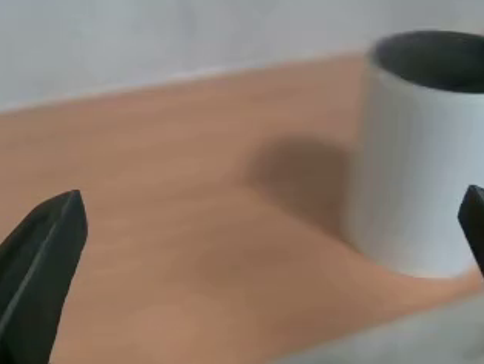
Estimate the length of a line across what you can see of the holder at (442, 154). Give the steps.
Physical span ≈ 23.3 cm
Endpoints: (422, 275), (464, 33)
Apparent span = √((464 - 422)² + (275 - 33)²) = 246 px
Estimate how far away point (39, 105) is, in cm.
81.9
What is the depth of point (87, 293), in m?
0.496
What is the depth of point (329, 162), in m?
0.671
